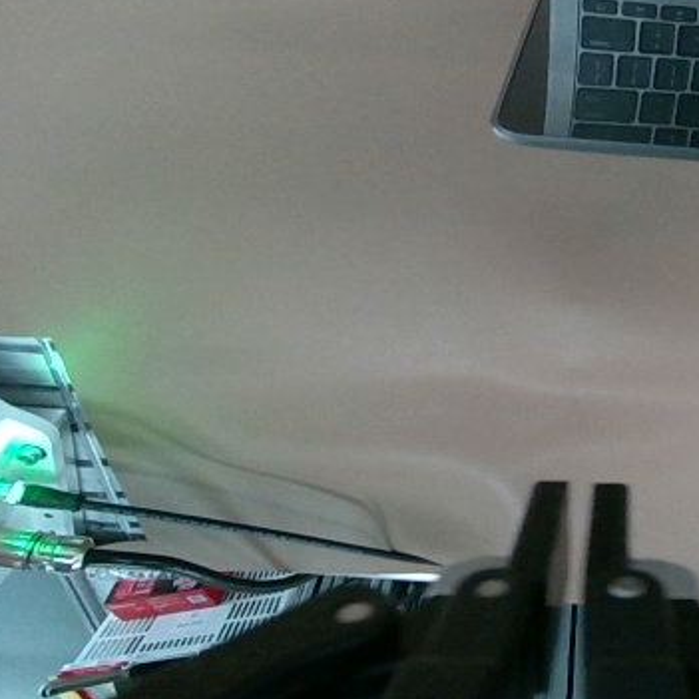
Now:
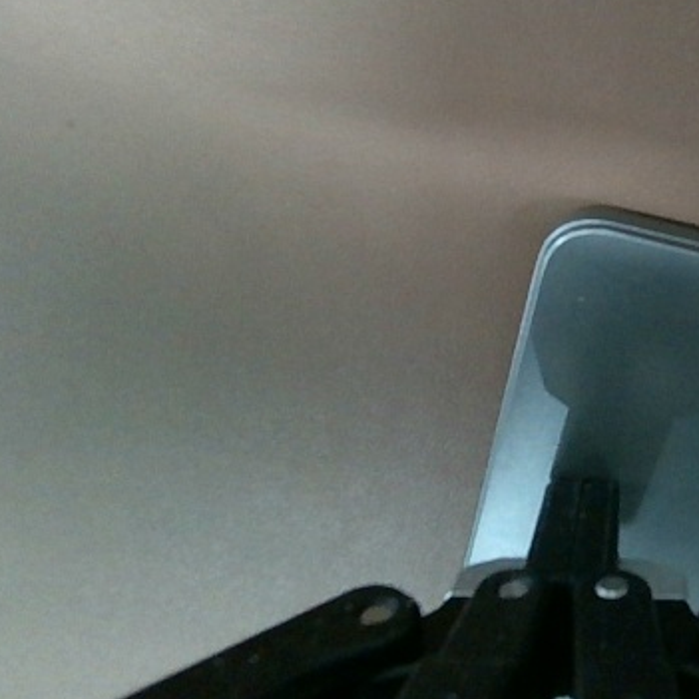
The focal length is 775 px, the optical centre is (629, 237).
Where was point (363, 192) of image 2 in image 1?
out of view
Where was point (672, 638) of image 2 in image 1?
on the gripper
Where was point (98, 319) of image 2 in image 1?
out of view
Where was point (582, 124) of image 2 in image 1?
out of view
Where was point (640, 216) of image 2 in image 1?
out of view
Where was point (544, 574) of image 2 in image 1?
on the gripper
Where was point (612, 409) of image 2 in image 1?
out of view
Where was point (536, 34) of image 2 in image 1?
out of view
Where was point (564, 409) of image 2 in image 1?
out of view
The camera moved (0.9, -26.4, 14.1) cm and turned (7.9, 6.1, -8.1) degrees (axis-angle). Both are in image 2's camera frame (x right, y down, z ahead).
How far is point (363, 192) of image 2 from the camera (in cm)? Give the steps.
Same point in image 1: out of view, so can't triangulate
Depth ≈ 13.6 cm
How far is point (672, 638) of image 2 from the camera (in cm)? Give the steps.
Same point in image 1: it moves with the camera, so can't triangulate
Depth ≈ 11.3 cm
